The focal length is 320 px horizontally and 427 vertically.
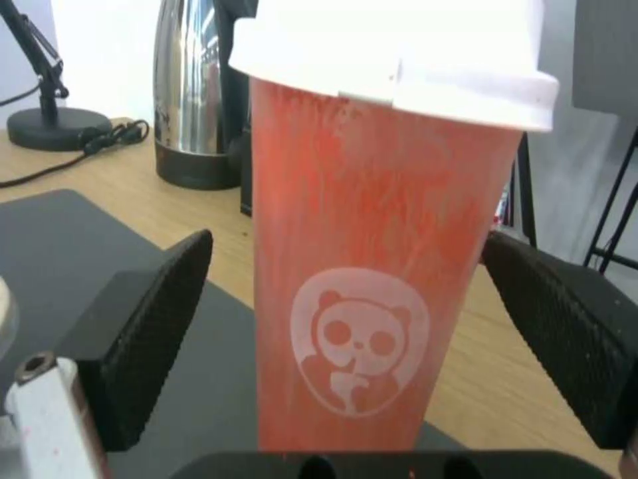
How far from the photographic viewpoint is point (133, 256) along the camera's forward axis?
332 millimetres

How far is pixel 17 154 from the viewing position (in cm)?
49.7

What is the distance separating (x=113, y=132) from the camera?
22.61 inches

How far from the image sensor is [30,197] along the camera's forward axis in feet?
1.267

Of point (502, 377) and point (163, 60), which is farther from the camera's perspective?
point (163, 60)

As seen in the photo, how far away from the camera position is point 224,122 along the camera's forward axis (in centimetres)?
49.8

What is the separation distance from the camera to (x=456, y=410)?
24.4 cm

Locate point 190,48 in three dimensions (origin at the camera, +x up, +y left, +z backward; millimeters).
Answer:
(208, 183, -462)

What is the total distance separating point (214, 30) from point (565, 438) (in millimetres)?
520

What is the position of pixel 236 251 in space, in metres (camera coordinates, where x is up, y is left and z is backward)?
(-0.009, 0.092, -0.370)

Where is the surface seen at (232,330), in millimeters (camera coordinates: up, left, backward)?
(-56, 72, -272)

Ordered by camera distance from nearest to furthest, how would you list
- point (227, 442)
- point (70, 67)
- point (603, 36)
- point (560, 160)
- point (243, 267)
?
1. point (227, 442)
2. point (243, 267)
3. point (70, 67)
4. point (603, 36)
5. point (560, 160)

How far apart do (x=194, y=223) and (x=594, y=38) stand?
4.944 feet

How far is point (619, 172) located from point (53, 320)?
2319mm

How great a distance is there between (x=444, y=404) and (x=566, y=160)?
2247 millimetres

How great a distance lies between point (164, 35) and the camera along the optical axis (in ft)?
1.542

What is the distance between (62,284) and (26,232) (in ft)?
0.320

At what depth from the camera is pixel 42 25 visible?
802 mm

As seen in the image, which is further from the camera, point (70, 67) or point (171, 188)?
point (70, 67)

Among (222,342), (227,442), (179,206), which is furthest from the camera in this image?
(179,206)

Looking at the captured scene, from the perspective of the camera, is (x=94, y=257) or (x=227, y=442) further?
(x=94, y=257)

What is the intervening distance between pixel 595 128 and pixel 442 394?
2236 mm

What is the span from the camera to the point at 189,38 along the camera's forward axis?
0.459m
